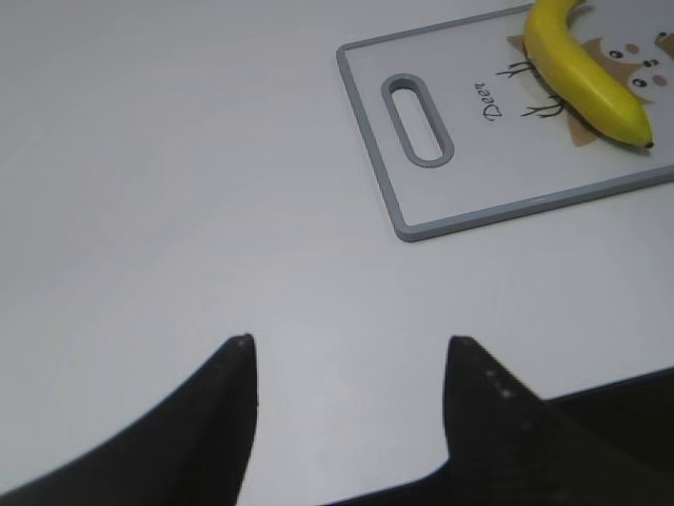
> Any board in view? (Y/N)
Y.
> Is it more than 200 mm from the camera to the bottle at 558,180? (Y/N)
Not in frame.
